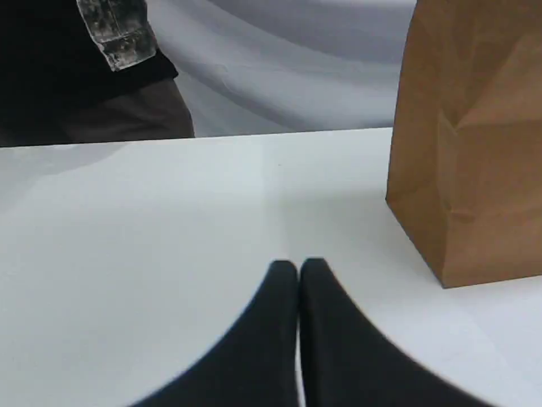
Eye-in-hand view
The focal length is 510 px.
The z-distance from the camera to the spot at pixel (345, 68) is 123.7 centimeters.
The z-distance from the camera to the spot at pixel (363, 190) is 55.0 centimeters.
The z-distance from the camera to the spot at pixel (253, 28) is 118.8 centimeters.
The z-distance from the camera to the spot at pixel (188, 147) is 66.7 centimeters.
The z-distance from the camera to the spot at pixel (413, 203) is 44.7 centimeters.
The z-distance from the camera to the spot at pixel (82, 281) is 44.2 centimeters.
